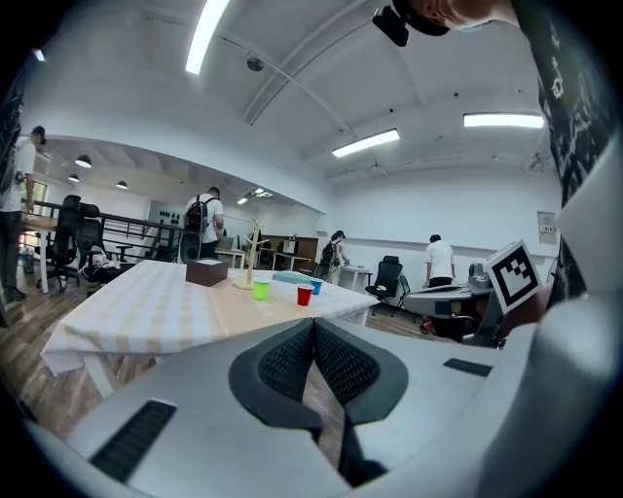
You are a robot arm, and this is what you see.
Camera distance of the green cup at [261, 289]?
55.8 centimeters

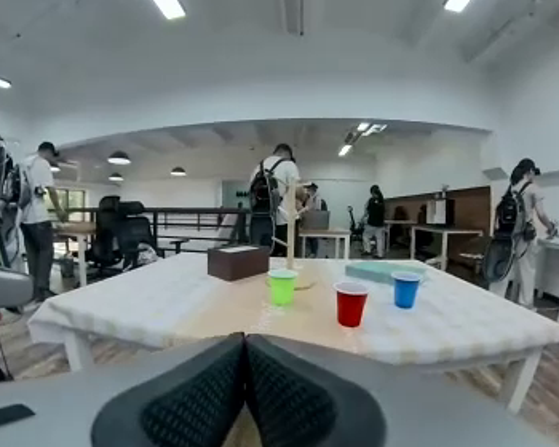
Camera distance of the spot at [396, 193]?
554.3 centimeters

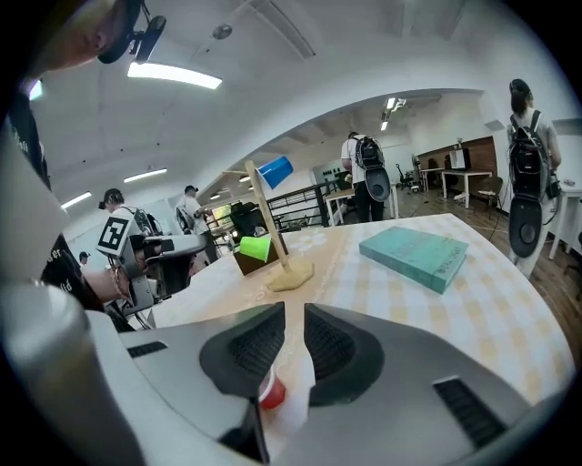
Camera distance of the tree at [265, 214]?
35.4 centimeters

